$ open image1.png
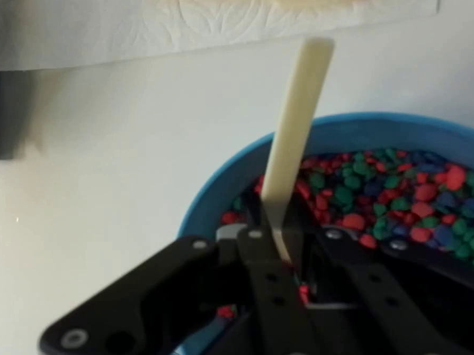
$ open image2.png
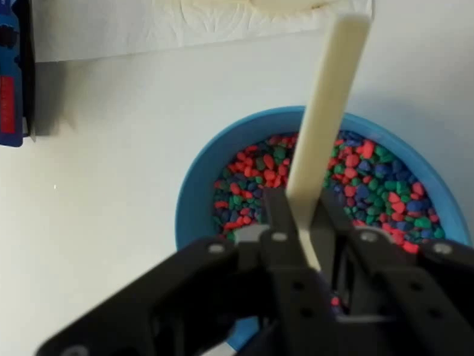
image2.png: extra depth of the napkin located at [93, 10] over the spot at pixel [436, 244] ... 22.8 cm.
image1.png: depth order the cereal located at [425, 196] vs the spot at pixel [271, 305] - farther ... The cereal located at [425, 196].
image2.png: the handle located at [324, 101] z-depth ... 14.1 cm.
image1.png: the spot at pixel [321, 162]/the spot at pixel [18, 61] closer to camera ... The spot at pixel [321, 162].
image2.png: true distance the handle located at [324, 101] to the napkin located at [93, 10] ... 28.1 cm.
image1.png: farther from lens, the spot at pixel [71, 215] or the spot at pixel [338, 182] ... The spot at pixel [71, 215].
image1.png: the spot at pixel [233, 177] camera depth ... 17.4 cm.
